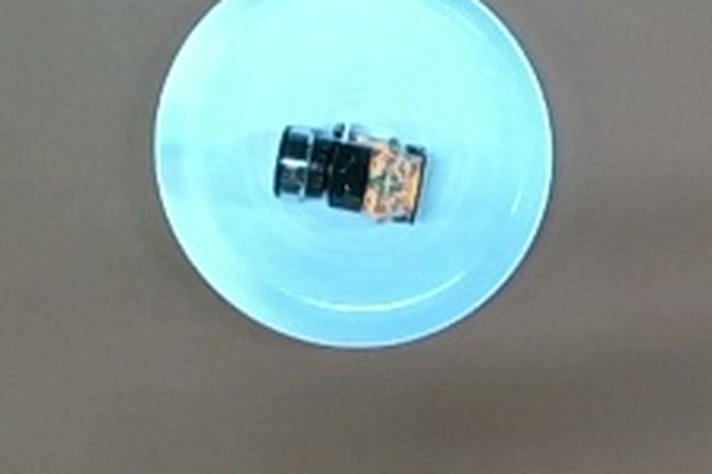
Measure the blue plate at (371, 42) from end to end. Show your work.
Physical span ≈ 18.5 cm
Edges: (212, 10), (494, 292)
Span in the image = √((494 − 212)² + (292 − 10)²) = 399 px
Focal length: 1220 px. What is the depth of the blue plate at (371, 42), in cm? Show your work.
Distance from the camera = focal length × physical span ÷ span in the image = 1220 × 18.5 ÷ 399 = 56.6 cm
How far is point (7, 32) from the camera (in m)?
0.568
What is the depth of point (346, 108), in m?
0.577
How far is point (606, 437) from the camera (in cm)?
61.6
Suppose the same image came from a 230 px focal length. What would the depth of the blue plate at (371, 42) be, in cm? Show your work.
Distance from the camera = focal length × physical span ÷ span in the image = 230 × 18.5 ÷ 399 = 10.7 cm
